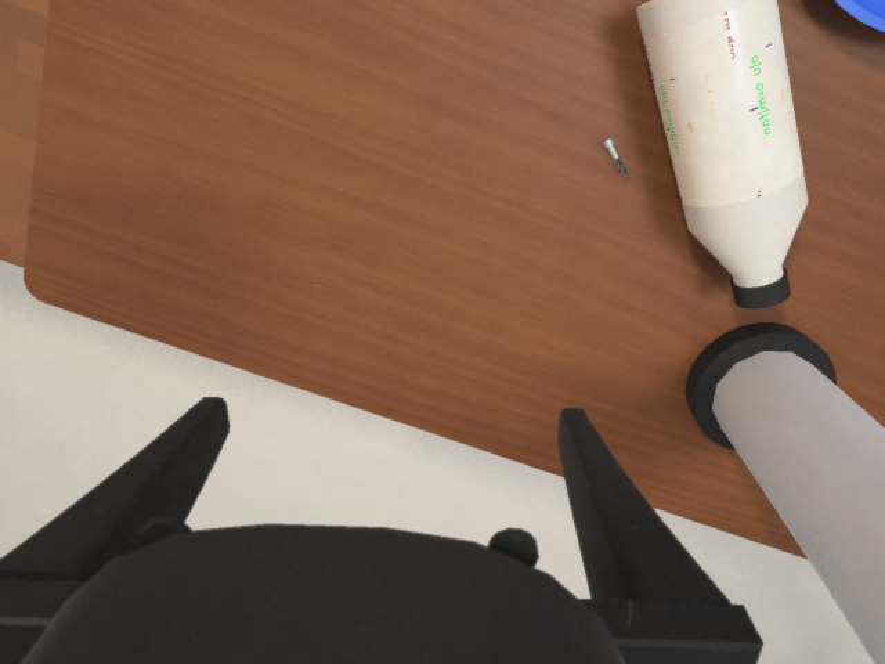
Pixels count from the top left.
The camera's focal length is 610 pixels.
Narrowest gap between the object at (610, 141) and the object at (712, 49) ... 0.026 meters
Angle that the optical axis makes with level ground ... 66°
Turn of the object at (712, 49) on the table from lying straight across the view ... 69°
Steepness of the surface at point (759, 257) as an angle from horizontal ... 29°
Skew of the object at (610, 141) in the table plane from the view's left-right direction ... 57°
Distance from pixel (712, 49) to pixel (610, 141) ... 0.077 meters
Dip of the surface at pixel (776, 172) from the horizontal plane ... 15°
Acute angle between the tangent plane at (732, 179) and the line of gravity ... 66°
